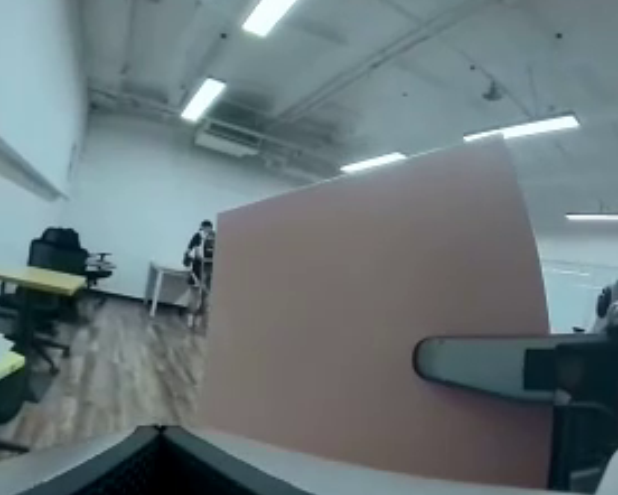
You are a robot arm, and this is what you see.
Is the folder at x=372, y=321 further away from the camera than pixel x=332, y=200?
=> no
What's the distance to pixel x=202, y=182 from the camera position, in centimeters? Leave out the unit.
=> 530.7
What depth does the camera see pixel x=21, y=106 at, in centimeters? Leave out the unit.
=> 145.6
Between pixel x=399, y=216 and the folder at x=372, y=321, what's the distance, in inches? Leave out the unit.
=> 2.8
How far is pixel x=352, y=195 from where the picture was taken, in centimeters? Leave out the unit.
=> 26.5
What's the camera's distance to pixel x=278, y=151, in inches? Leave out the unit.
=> 223.1
